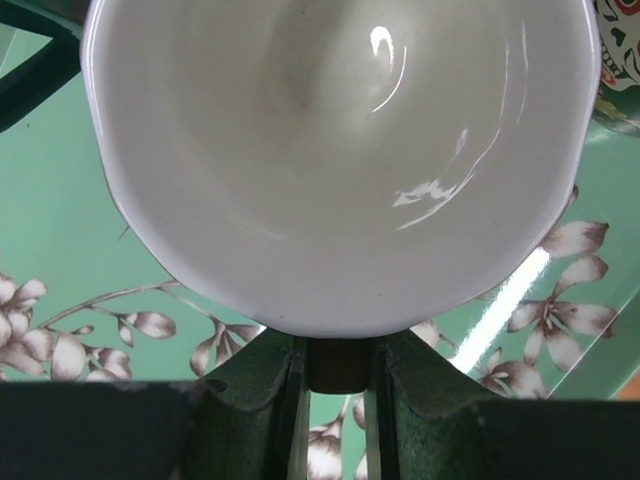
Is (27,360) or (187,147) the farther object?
(27,360)

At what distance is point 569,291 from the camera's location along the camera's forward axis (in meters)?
0.188

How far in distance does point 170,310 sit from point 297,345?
14.1cm

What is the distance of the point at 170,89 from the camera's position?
3.62 inches

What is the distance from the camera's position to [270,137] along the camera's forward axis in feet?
0.349

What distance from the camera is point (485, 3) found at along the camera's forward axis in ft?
0.283

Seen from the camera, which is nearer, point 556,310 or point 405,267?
point 405,267

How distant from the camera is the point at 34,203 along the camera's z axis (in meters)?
0.225

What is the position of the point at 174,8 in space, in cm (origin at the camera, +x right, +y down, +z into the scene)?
(-2.7, -4.3, 8.8)

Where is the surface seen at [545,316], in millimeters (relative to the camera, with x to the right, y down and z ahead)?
(95, 32, 192)

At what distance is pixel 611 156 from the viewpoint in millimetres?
176

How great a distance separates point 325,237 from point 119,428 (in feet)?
0.225

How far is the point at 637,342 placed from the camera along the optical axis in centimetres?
17.8

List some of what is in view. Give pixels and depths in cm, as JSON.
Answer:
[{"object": "white mug", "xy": [332, 149], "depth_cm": 10.8}]

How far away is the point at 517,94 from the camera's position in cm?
8.7

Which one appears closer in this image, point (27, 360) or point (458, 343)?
point (458, 343)

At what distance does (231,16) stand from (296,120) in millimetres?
25

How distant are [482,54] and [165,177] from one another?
0.066 meters
